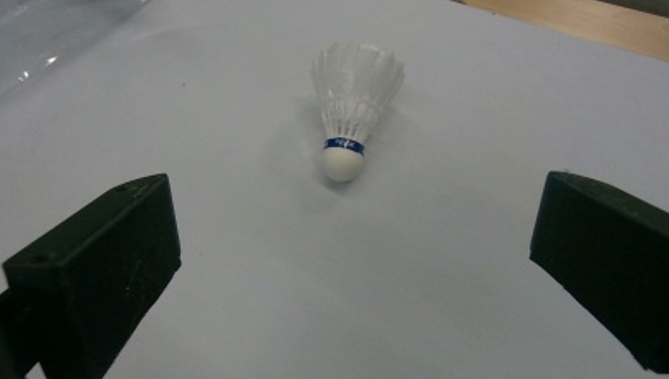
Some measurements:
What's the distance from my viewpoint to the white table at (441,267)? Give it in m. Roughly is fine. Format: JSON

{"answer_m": 0.20}

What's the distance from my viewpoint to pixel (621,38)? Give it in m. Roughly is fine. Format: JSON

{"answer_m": 0.33}

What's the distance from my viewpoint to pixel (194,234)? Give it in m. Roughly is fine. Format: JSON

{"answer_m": 0.22}

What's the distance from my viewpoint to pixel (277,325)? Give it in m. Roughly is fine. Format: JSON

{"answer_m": 0.19}

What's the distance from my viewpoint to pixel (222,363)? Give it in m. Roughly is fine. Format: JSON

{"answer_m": 0.18}

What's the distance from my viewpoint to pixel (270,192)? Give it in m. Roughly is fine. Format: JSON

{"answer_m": 0.23}

